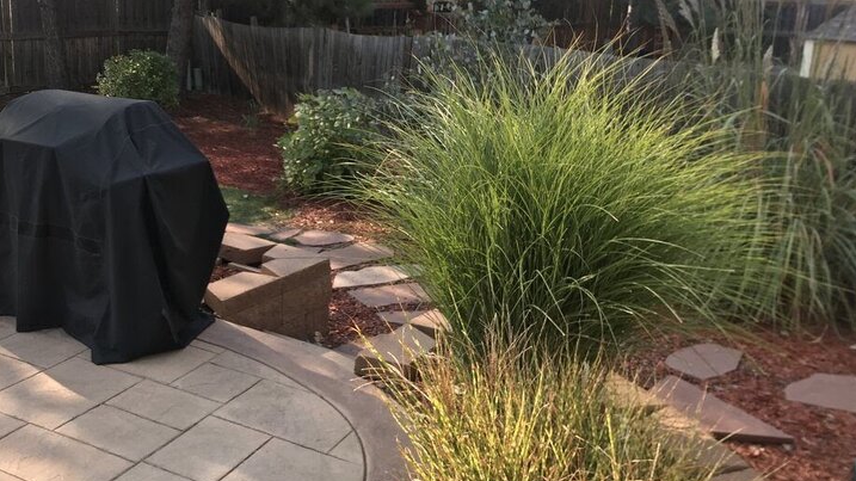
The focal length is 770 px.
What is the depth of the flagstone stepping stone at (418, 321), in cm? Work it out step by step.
Edges: (378, 312), (447, 328)
Actual span ≈ 31.1 cm
Apparent span = sqrt((447 - 378)^2 + (328 - 312)^2) = 71 px
Distance = focal length * actual span / apparent span = 770 * 31.1 / 71 = 337.3 cm
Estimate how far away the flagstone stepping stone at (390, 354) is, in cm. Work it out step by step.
Edges: (353, 371), (436, 341)
Actual span ≈ 35.1 cm
Apparent span = sqrt((436 - 353)^2 + (371 - 341)^2) = 88 px
Distance = focal length * actual span / apparent span = 770 * 35.1 / 88 = 307.1 cm
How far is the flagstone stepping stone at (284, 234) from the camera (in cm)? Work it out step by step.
Edges: (270, 239), (301, 228)
Actual span ≈ 23.4 cm
Apparent span = sqrt((301 - 270)^2 + (239 - 228)^2) = 33 px
Distance = focal length * actual span / apparent span = 770 * 23.4 / 33 = 546.0 cm
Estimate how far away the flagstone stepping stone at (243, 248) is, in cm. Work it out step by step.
Edges: (223, 236), (274, 245)
Actual span ≈ 30.6 cm
Apparent span = sqrt((274 - 223)^2 + (245 - 236)^2) = 52 px
Distance = focal length * actual span / apparent span = 770 * 30.6 / 52 = 453.1 cm
